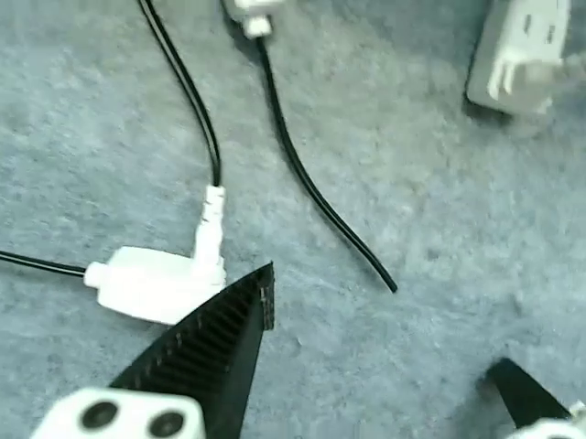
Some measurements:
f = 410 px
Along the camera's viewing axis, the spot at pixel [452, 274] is 8.7 inches out.
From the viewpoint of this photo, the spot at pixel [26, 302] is 7.3 inches away.
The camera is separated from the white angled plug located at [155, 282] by 6.7 inches.
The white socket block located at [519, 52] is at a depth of 6.8 inches.
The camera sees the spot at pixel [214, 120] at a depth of 7.1 inches.
